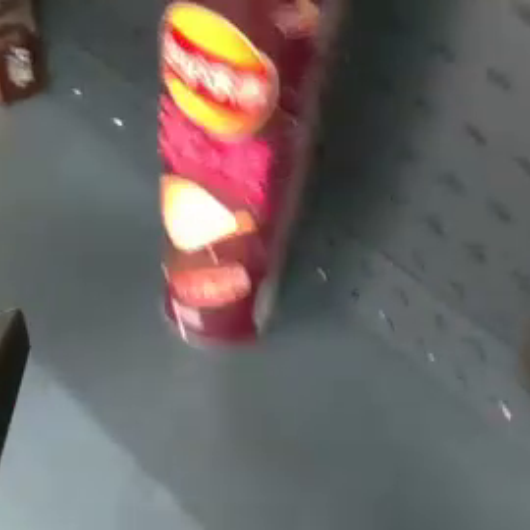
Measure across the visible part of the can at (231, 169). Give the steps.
True span ≈ 6.7 cm
Edge pixels: (163, 168), (305, 172)
Apparent span = √((305 - 163)² + (172 - 168)²) = 142 px
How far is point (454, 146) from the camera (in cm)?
30.8
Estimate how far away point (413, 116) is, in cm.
31.5
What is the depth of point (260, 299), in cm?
36.5
